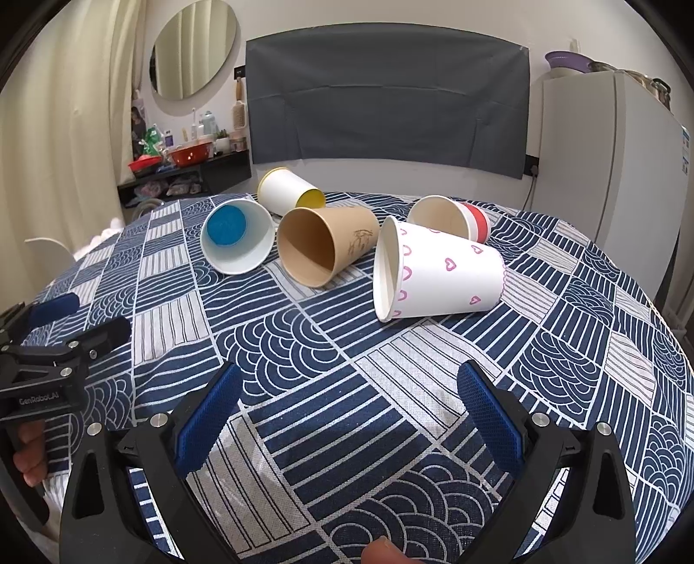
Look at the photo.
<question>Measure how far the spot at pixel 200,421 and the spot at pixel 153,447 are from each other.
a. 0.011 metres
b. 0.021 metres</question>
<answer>b. 0.021 metres</answer>
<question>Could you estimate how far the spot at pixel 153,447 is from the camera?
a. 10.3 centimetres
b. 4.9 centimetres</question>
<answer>b. 4.9 centimetres</answer>
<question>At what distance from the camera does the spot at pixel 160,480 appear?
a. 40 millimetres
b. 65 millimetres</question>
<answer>a. 40 millimetres</answer>
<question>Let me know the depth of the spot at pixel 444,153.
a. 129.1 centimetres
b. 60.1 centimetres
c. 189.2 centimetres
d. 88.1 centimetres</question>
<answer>d. 88.1 centimetres</answer>
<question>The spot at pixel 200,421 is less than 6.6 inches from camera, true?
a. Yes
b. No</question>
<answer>a. Yes</answer>
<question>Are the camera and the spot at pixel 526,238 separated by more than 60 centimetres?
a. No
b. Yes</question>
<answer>a. No</answer>
